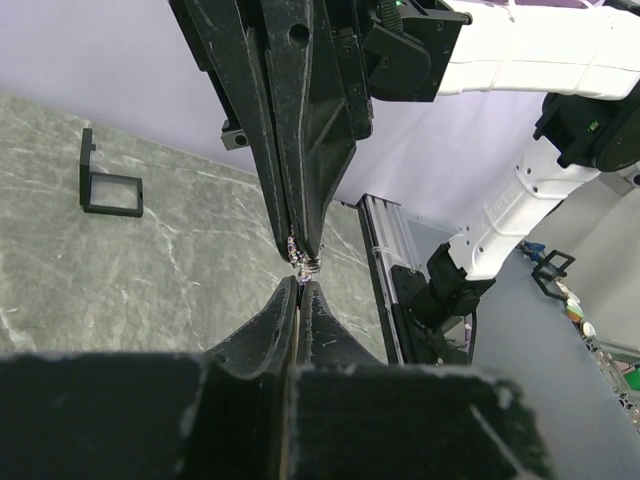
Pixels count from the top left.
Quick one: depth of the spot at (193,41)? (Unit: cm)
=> Around 15.9 cm
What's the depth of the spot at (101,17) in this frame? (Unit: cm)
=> Around 54.7 cm
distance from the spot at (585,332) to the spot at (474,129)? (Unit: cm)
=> Around 51.4 cm
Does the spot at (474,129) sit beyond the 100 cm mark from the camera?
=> No
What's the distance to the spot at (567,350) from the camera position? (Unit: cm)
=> Around 78.5 cm
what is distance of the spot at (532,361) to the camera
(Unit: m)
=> Around 0.707 m
